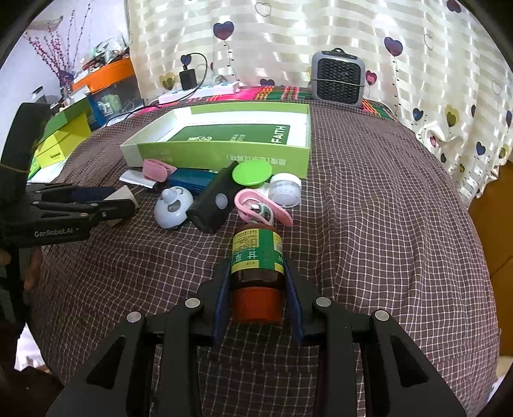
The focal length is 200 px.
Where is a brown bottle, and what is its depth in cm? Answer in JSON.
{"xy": [257, 277], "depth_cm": 9.7}
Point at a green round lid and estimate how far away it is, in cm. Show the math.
Location: (252, 173)
Endpoints: (232, 177), (271, 168)
Apparent size = sqrt((271 - 232)^2 + (177 - 168)^2) = 40 px
True size: about 3.3 cm
Distance from the camera = focal length * true size / apparent size = 200 * 3.3 / 40 = 16.5 cm
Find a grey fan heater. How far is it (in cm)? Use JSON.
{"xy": [337, 71], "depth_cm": 30.0}
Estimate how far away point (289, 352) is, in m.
0.092
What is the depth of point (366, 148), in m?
0.236
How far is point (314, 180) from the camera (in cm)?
18.8
